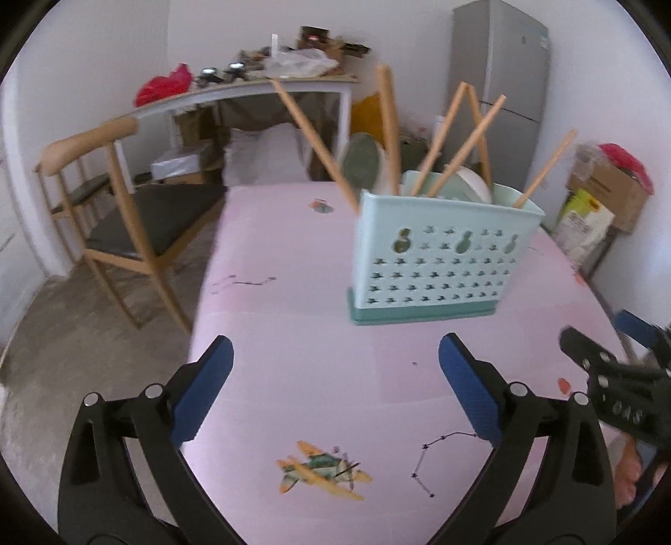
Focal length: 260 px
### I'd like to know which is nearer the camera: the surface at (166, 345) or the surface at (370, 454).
surface at (370, 454)

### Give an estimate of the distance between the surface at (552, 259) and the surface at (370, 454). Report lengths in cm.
48.2

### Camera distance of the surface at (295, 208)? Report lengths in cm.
45.0

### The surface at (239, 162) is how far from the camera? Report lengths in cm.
125.2

